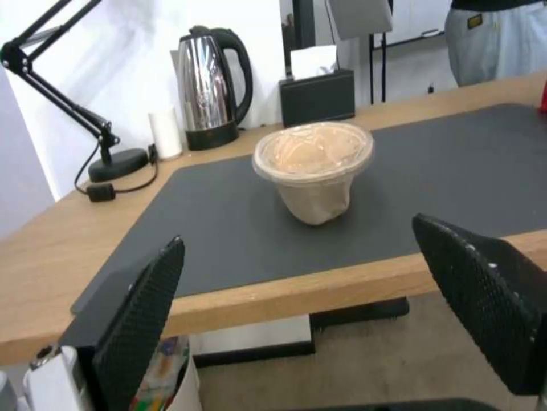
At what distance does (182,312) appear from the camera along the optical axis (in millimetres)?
258

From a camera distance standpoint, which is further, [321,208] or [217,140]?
[217,140]

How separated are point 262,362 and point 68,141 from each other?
100.1 cm

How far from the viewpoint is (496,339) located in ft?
0.26

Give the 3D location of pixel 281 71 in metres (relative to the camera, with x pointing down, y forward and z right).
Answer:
(-0.308, 0.822, 0.029)

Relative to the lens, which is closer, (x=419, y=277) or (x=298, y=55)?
(x=419, y=277)

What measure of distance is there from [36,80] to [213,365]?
1.05 metres

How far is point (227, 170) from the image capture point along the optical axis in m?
0.57

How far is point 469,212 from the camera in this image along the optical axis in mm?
296

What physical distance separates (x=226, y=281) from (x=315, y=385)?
1.02 m

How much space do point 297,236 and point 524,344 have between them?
263 mm

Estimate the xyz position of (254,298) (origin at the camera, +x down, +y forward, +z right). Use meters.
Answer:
(0.061, 0.256, -0.016)

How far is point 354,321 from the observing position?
4.501 feet

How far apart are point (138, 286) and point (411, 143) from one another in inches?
20.49

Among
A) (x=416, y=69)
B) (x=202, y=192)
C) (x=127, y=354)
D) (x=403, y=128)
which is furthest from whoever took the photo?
(x=416, y=69)

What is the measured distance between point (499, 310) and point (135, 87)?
96.0cm

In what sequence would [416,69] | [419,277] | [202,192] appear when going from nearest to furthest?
1. [419,277]
2. [202,192]
3. [416,69]

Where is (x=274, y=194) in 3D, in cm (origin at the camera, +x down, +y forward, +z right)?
(-1.9, 43.4, 0.4)

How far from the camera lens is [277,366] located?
124.7cm

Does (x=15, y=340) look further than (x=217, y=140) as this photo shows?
No

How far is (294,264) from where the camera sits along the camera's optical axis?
11.34 inches

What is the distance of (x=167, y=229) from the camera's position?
40.2 centimetres

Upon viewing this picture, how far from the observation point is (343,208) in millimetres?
335
